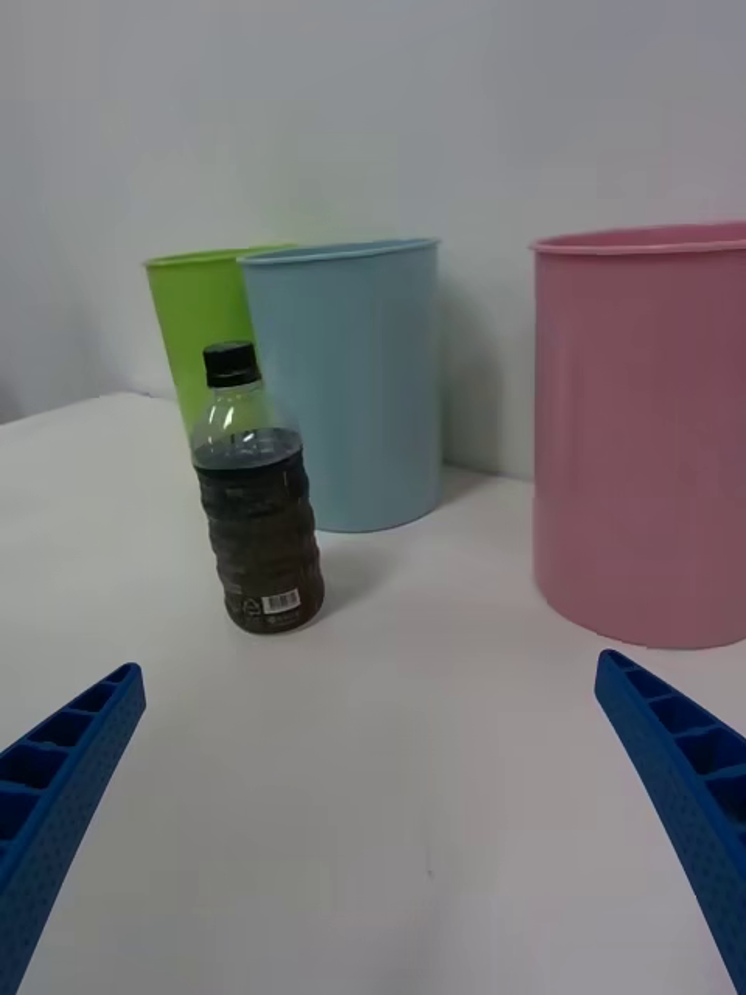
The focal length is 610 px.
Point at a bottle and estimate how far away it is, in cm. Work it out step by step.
Position in the image: (249, 468)
Endpoints: (225, 342), (282, 630)
Size in pixels = √((282 - 225)² + (630 - 342)²) = 294 px
Real size ≈ 18.4 cm
Distance = focal length · real size / size in pixels = 610 · 18.4 / 294 = 38.2 cm
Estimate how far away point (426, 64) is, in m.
0.49
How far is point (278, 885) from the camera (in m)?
0.25
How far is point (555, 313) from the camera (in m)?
0.32
